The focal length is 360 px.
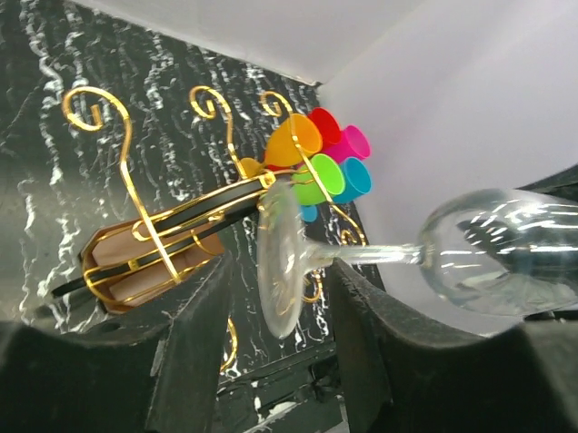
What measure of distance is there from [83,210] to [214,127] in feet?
1.083

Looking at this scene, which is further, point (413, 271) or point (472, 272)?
point (413, 271)

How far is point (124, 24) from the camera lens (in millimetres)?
690

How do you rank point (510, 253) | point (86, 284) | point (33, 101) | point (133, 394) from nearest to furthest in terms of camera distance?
point (133, 394), point (510, 253), point (86, 284), point (33, 101)

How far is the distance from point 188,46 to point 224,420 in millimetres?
745

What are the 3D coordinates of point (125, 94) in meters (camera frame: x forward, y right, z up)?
(0.627, -0.291, 0.217)

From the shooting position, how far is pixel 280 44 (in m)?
0.923

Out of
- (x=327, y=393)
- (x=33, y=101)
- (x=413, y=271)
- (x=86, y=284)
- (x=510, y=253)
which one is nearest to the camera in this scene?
(x=510, y=253)

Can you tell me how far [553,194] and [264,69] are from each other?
86.3 centimetres

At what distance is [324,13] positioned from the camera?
86.8cm

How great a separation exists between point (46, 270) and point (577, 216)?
1.745 feet

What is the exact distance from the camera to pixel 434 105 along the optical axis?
0.876 meters

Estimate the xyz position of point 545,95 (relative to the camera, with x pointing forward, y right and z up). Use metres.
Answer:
(0.711, 0.513, 0.241)

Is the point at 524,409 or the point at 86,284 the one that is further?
the point at 86,284

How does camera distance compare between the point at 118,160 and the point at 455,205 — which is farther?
the point at 118,160

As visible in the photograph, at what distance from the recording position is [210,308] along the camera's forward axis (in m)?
0.107

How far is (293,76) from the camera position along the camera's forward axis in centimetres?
103.6

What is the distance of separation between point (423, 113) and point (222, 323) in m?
0.899

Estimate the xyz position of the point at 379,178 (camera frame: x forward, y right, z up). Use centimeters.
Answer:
(98.1, 24.8, 10.4)

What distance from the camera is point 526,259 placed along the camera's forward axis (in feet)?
0.539

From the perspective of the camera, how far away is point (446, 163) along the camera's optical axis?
85.1 centimetres

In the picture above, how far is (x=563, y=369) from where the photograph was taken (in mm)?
31

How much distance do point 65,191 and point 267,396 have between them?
447 mm
